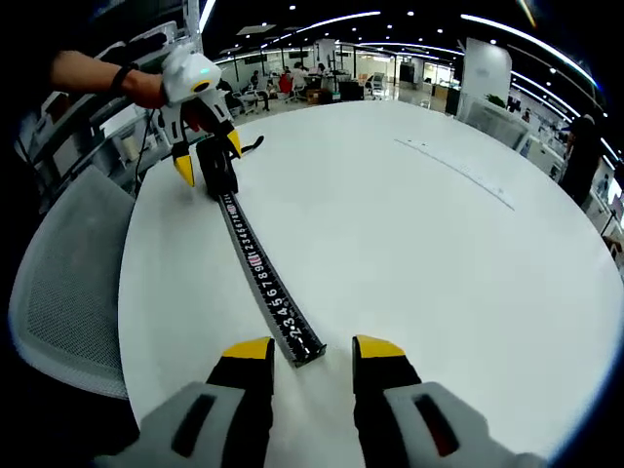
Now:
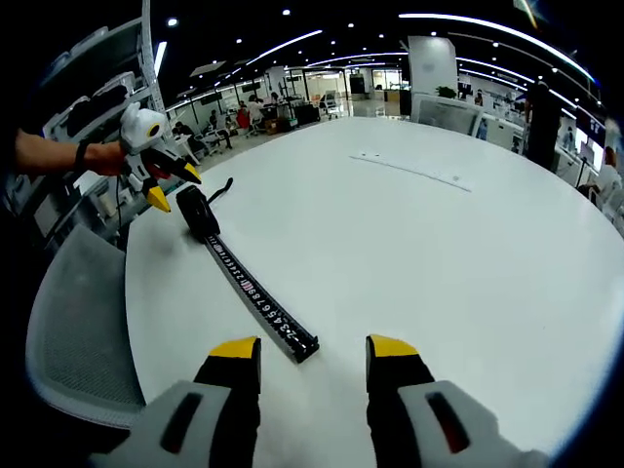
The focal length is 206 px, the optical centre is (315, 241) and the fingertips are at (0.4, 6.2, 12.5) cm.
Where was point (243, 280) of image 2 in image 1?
[251, 252]
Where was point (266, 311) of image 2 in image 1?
[271, 297]
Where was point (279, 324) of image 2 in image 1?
[283, 316]
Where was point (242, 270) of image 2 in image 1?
[253, 240]
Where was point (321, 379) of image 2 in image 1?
[321, 385]
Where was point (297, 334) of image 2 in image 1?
[302, 333]
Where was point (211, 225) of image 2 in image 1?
[228, 182]
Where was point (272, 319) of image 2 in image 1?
[276, 308]
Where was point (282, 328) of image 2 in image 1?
[285, 322]
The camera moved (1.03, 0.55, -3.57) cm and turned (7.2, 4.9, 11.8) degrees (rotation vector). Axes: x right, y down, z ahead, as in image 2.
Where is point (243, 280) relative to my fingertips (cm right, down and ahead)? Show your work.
In image 1: (251, 252)
Lens distortion: small
Corrected for the turn = (251, 252) rotated by (-7.2, -4.9, -11.8) degrees = (236, 294)
Shift in y = 294 − 280 = 14 px
Pixels from centre = 294 − 241 = 53 px
Depth = (focal length × move down − pixels from centre × move ahead) ÷ shift = (206 × 0.55 − 53 × (-3.57)) ÷ 14 = (113.3 − (-189.21)) ÷ 14 = 302.51 ÷ 14 = 21.6 cm
Right of the camera ≈ -8.0 cm
Down from the camera ≈ 4.3 cm
Offset = (right, down, depth) − fingertips = (-8.0, 4.3, 21.6) − (0.4, 6.2, 12.5) = (-8.4, -1.9, 9.1) cm
If I closed now, would that point be between the fingertips? no
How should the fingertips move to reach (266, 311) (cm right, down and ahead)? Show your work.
In image 1: (271, 297)
Lens distortion: too large to triangulate
Estimated depth ≈ 18.6 cm
Right of the camera ≈ -4.7 cm
Down from the camera ≈ 6.7 cm
Offset = (right, down, depth) − fingertips = (-4.7, 6.7, 18.6) − (0.4, 6.2, 12.5) = (-5.1, 0.5, 6.1) cm
If I closed now, would that point be between the fingertips? no
